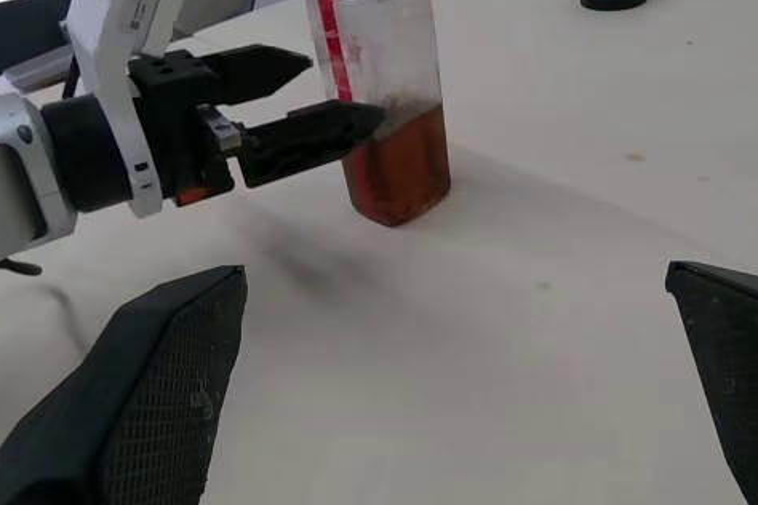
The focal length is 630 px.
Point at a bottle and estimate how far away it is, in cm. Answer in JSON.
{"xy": [373, 21], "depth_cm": 29.9}
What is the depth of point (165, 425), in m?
0.069
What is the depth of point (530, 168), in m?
0.393
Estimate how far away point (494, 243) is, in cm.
33.6
